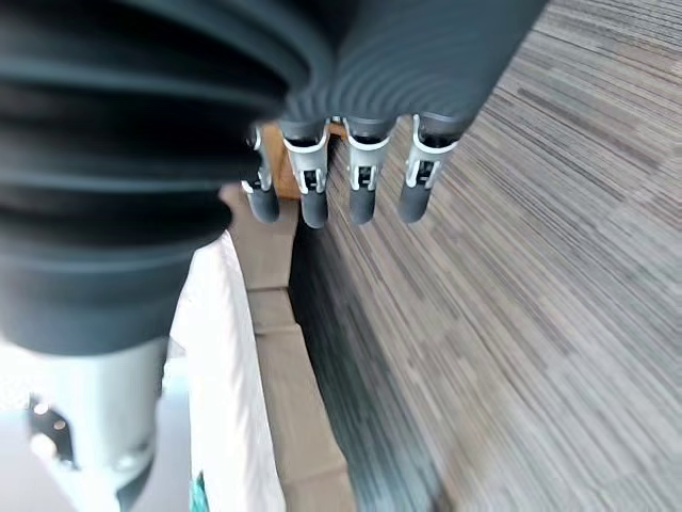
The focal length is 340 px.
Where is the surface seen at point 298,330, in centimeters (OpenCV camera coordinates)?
(-9.1, 20.1, 117.0)

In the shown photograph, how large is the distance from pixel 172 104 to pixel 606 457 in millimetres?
845

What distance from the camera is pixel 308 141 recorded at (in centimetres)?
13.6

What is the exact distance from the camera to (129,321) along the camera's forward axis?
0.069m

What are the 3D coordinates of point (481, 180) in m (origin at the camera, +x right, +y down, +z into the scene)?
(0.394, -0.232, 0.851)

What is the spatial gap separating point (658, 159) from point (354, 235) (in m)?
0.939

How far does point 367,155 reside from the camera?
14.1 cm

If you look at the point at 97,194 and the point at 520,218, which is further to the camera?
the point at 520,218

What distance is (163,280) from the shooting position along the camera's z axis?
66 mm

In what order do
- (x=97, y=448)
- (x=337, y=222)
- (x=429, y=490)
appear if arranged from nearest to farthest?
1. (x=97, y=448)
2. (x=429, y=490)
3. (x=337, y=222)

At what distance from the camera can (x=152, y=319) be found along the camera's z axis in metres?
0.073

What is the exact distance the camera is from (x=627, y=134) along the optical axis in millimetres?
587

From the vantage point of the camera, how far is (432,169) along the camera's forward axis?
0.151m

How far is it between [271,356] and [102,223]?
106.6 centimetres

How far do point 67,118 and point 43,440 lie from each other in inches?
8.21

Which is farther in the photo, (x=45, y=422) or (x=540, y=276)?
(x=540, y=276)

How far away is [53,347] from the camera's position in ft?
0.219

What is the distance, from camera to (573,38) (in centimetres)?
66.7

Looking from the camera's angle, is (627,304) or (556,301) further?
(556,301)

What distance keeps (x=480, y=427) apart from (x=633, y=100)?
0.747 meters

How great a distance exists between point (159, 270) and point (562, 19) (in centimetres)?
96.6

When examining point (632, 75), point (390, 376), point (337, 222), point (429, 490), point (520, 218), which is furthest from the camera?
point (337, 222)

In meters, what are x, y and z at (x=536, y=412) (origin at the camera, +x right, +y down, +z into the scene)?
(0.450, 0.297, 0.718)
